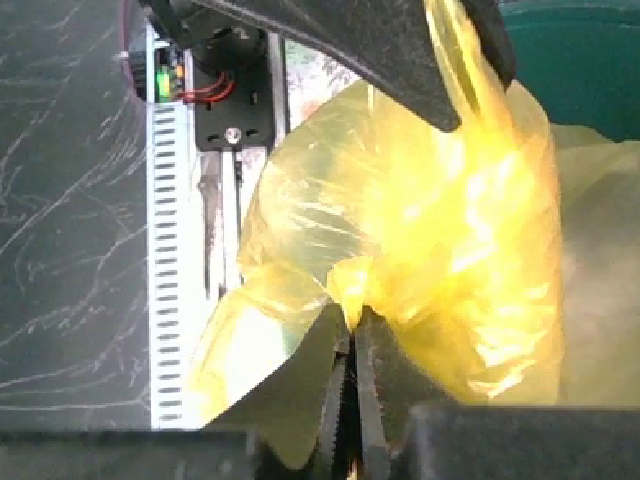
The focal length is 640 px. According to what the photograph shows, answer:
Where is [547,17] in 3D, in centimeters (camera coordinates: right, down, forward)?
(9.8, -9.6, 26.8)

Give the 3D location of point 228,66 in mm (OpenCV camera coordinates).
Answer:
(-81, -153, 567)

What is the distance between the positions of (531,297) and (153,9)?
406 mm

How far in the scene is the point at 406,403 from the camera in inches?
3.40

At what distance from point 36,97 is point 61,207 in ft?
0.391

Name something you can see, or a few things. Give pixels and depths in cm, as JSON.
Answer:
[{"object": "bag", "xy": [478, 244], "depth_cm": 13.3}]

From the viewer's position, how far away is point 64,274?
1.899ft

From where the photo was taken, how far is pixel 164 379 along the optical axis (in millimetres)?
542

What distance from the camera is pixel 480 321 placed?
0.450ft

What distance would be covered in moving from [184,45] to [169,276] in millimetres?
197

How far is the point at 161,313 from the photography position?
1.822 ft

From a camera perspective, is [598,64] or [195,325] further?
[195,325]

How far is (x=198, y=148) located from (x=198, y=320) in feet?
0.506

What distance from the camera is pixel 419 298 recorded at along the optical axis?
13.5 cm

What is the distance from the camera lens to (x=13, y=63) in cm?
64.2

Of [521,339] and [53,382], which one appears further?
[53,382]

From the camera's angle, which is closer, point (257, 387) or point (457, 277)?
point (257, 387)

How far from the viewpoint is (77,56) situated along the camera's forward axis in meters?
0.632
